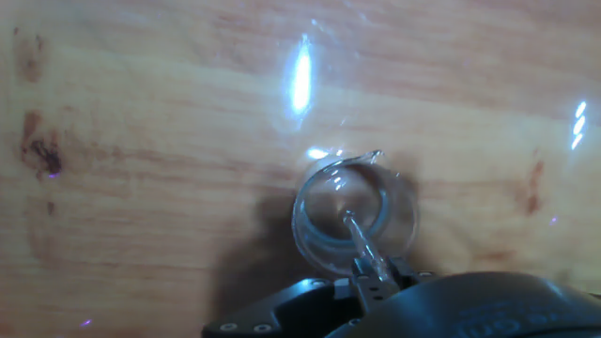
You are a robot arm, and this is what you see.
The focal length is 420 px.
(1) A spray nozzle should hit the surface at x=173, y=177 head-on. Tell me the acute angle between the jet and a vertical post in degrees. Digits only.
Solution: 0
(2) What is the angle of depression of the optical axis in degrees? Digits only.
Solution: 85
